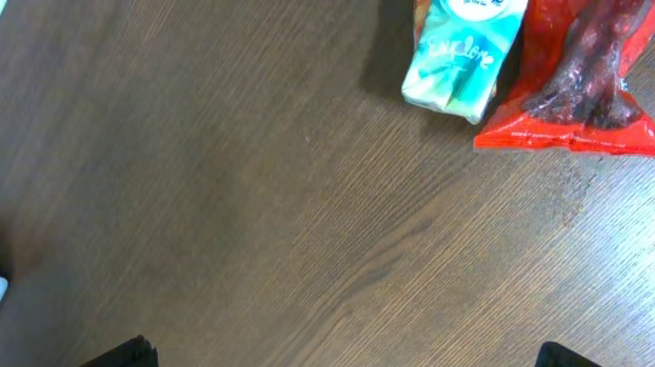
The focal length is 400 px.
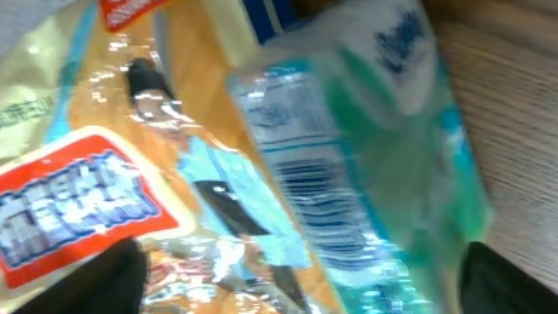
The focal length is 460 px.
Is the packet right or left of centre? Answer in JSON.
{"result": "left"}
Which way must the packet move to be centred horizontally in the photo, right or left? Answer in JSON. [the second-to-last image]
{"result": "left"}
